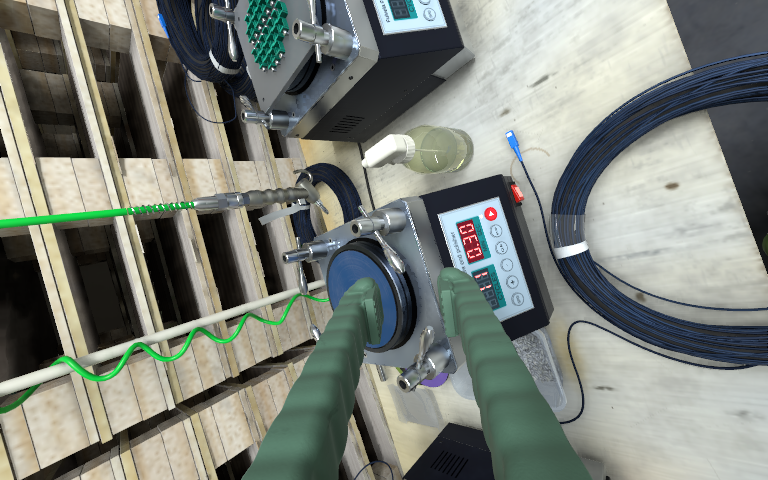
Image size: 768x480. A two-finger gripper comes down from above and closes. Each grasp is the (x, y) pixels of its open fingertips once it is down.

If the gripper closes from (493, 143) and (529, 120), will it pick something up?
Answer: Yes

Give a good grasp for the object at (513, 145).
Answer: [[502, 146], [525, 135]]

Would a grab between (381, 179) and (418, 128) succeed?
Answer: Yes

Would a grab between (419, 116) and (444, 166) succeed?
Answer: No

